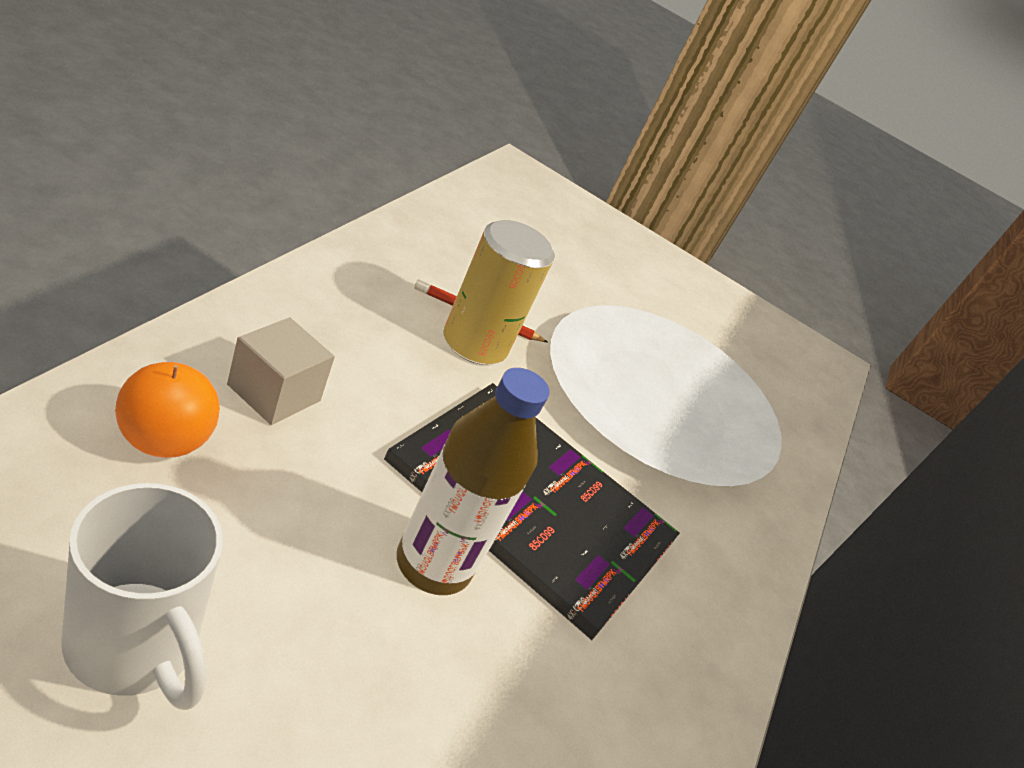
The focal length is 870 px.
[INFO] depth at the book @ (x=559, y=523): 673 millimeters.
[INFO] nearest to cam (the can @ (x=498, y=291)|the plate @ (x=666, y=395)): The can.
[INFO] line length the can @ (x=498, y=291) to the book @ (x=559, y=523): 208 millimeters.
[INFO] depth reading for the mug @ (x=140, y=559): 503 millimeters.
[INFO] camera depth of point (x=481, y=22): 3457 millimeters.
